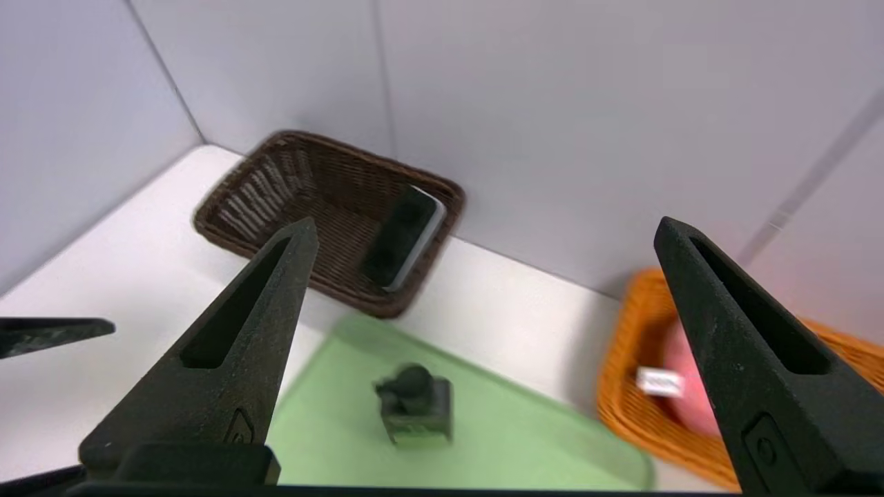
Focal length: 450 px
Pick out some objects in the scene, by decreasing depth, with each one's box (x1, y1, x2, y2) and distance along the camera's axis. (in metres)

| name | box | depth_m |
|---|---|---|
| dark brown wicker basket | [194, 131, 465, 318] | 0.631 |
| black smartphone | [361, 186, 446, 292] | 0.539 |
| orange wicker basket | [597, 269, 884, 491] | 0.484 |
| green cutting board | [267, 315, 653, 491] | 0.474 |
| pink round object | [664, 321, 720, 436] | 0.412 |

